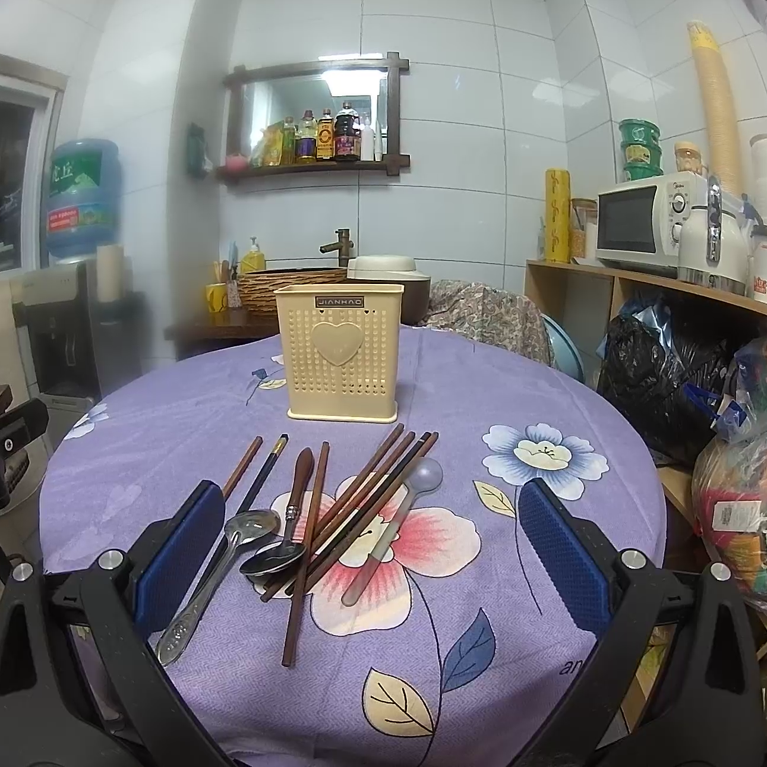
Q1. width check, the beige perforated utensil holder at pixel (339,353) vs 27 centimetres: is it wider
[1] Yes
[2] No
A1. 2

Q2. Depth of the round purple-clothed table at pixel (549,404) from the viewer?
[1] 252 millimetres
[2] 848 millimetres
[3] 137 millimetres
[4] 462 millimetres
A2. 4

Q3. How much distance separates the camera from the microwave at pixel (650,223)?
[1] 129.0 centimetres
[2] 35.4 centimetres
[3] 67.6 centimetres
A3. 3

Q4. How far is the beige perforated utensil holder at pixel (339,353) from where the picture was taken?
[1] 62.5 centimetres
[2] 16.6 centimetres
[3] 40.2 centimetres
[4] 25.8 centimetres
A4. 3

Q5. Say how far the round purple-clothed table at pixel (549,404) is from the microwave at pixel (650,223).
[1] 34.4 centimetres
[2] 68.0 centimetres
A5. 2

